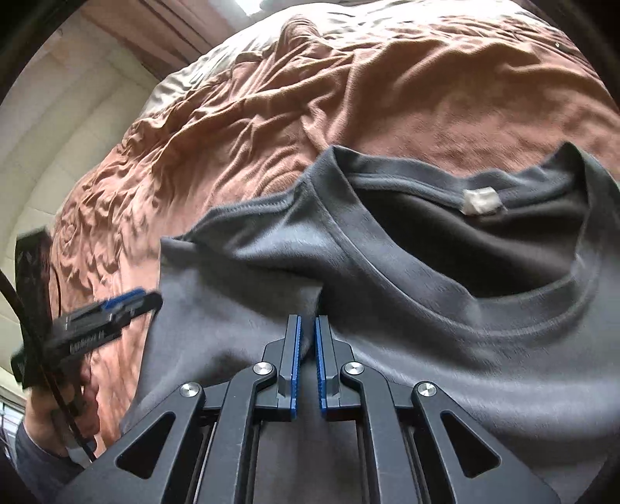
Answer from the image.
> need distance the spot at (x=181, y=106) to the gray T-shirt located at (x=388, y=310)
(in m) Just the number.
0.530
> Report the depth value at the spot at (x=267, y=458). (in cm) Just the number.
10.4
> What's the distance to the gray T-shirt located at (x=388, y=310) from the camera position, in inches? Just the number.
4.4
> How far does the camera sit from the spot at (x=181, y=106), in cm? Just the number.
38.4
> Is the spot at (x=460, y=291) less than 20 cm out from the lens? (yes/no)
yes
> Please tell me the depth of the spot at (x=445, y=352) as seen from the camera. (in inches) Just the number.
3.8
